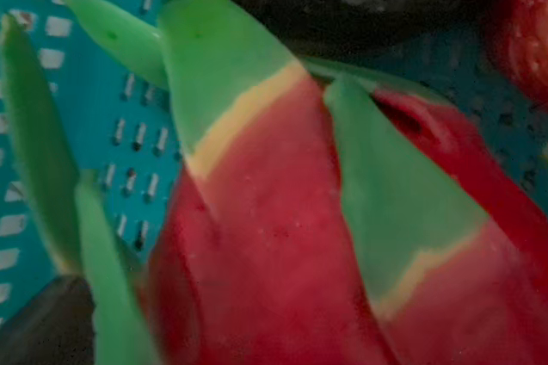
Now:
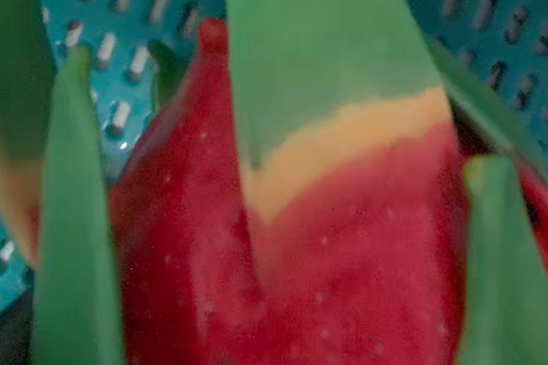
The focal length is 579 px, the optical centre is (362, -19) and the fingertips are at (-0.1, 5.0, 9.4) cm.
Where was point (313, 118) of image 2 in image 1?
[221, 112]
